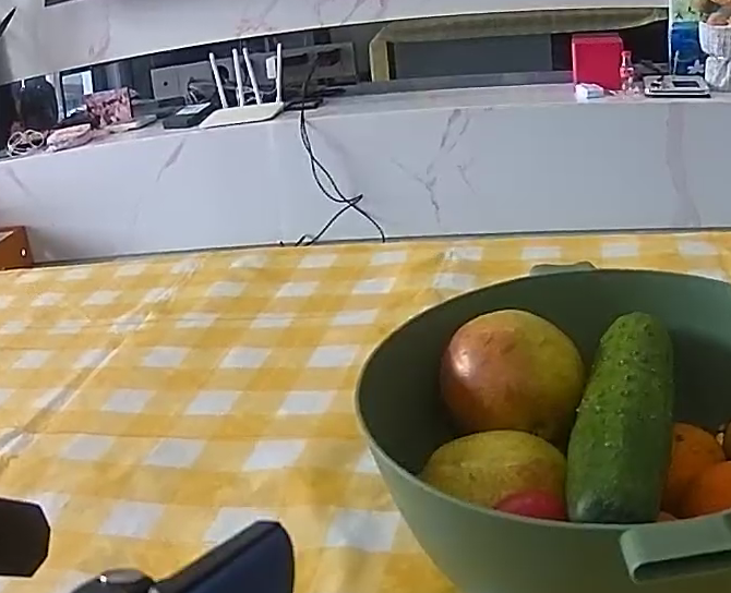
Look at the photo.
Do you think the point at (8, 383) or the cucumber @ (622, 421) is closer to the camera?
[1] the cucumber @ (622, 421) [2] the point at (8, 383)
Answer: 1
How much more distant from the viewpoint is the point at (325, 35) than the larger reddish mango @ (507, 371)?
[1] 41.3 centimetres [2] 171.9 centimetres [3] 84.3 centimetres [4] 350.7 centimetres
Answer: 2
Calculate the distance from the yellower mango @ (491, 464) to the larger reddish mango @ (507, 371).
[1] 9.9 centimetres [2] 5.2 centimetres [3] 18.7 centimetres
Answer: 2
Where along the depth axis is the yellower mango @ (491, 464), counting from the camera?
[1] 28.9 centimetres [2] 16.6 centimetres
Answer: 1
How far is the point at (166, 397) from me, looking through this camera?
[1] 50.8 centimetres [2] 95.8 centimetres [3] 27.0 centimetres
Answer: 1
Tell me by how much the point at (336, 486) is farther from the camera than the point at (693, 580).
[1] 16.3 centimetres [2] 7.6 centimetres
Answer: 1
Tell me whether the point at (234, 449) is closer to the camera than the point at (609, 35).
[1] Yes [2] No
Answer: 1
